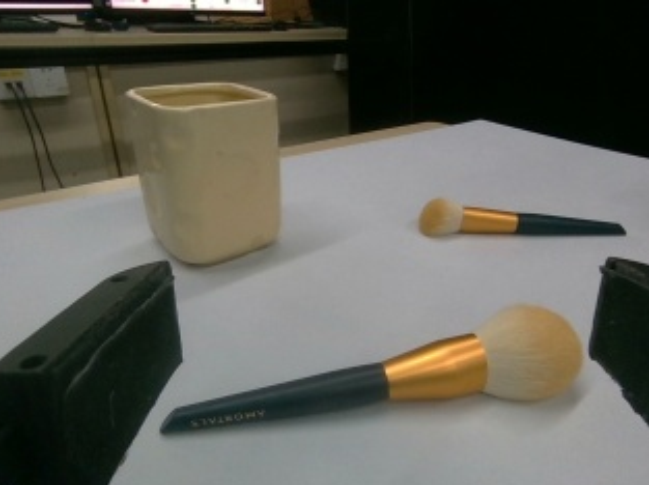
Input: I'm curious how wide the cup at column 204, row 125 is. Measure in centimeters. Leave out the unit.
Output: 9.3
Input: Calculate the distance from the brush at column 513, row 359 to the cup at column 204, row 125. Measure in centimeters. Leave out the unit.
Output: 20.9
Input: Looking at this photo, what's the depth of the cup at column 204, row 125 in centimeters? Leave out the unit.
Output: 26.5
